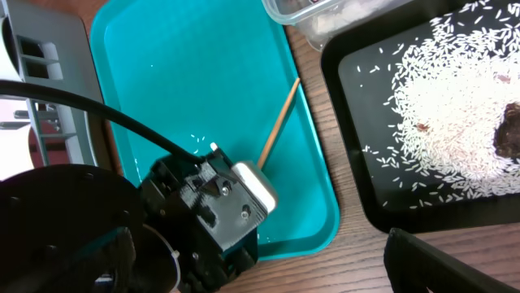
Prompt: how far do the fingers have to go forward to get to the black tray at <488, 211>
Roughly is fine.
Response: around 4 inches

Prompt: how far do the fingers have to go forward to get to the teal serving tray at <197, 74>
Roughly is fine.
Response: around 11 inches

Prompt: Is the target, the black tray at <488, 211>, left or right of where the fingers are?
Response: right

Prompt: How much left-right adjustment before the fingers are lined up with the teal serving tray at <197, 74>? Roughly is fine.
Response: 3 inches to the left

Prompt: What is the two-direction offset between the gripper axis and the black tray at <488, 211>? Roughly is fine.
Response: 8 inches to the right and 3 inches down

